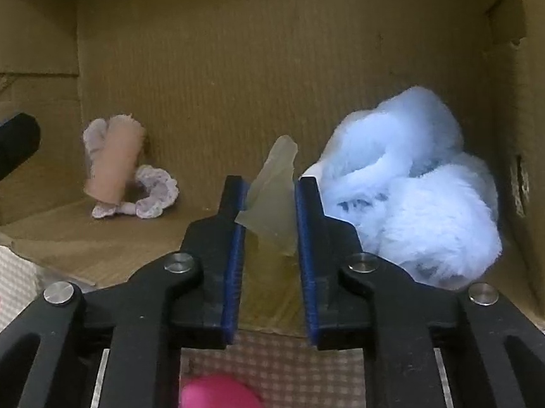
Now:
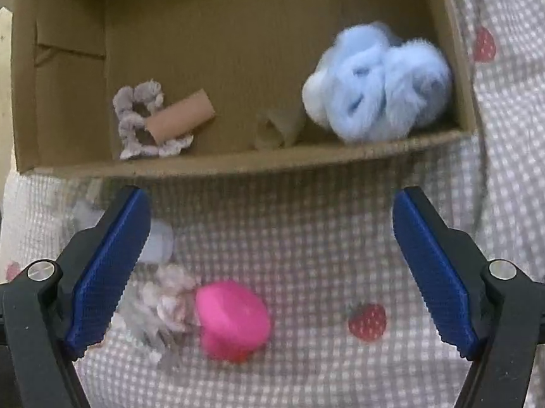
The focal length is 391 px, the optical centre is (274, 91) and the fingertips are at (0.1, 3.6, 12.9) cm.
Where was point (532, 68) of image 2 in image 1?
out of view
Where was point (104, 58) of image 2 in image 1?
[76, 76]
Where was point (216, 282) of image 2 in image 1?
[205, 374]
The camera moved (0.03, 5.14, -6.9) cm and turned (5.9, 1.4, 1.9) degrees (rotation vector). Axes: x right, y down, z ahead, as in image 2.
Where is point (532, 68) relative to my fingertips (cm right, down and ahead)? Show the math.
In image 1: out of view, so can't triangulate
Depth by eye ≈ 20.5 cm
Right of the camera ≈ 16.1 cm
Down from the camera ≈ -1.4 cm
From the fingertips = (right, down, depth) - fingertips = (16.1, -1.4, 20.5) - (0.1, 3.6, 12.9) = (16.0, -5.0, 7.6) cm
Would the fingertips close on that exact spot? no
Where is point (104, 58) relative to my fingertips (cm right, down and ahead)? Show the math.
In image 1: (76, 76)
Lens distortion: large, but it has little effect on this depth
Corrected for the turn = (76, 76) rotated by (-5.9, -1.4, -1.9) degrees = (64, 123)
Shift in y = 123 - 58 = 65 px
Pixels from centre = 123 - 91 = 32 px
Depth = (focal length · move down - pixels from centre · move ahead) / shift = (391 · 5.14 - 32 · (-6.9)) / 65 = (2009.74 - (-220.8)) / 65 = 2230.54 / 65 = 34.3 cm
Right of the camera ≈ -16.1 cm
Down from the camera ≈ -3.1 cm
From the fingertips = (right, down, depth) - fingertips = (-16.1, -3.1, 34.3) - (0.1, 3.6, 12.9) = (-16.2, -6.7, 21.4) cm
Would the fingertips close on that exact spot? no
